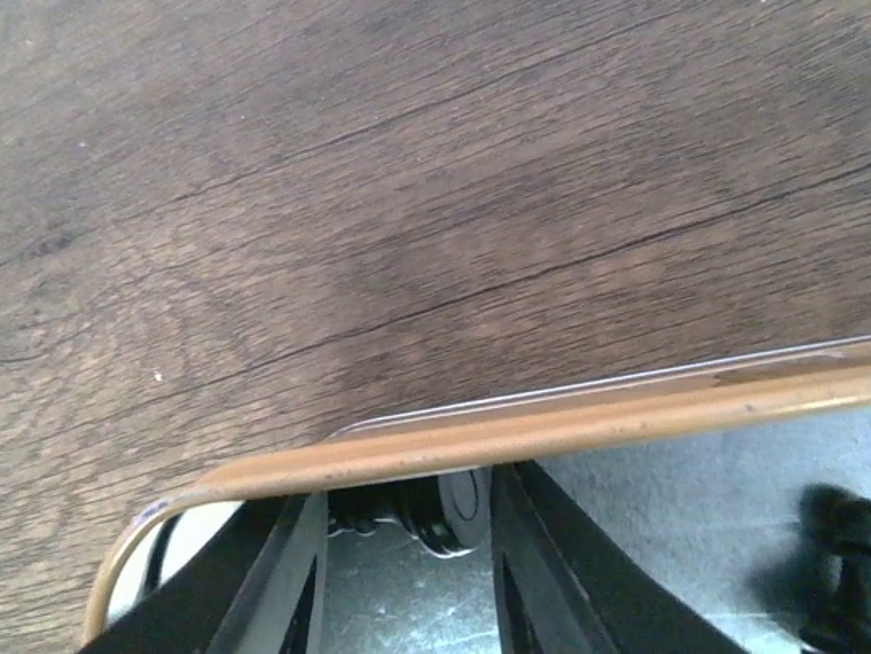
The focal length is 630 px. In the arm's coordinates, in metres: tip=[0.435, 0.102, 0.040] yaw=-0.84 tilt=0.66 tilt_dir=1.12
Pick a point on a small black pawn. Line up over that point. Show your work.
Small black pawn: at (858, 621)
Spot straight below the gripper: (428, 481)
Gap right in the picture ≈ 0.061 m
Gap up in the picture ≈ -0.016 m
Picture right, in the arm's axes = (cos(yaw), sin(yaw)) = (cos(-0.84), sin(-0.84)) = (0.667, -0.745)
Picture up, in the arm's axes = (-sin(yaw), cos(yaw)) = (0.745, 0.667)
Move = gap right × picture right + gap up × picture up = 0.061 × (0.667, -0.745) + (-0.016) × (0.745, 0.667) = (0.029, -0.056) m
Goal = tip + move = (0.435, 0.102) + (0.029, -0.056) = (0.464, 0.046) m
Length of the move = √(0.029² + (-0.056)²) = 0.063 m
Lined up before the move (within 0.02 m)? 0.063 ≥ 0.02, so no
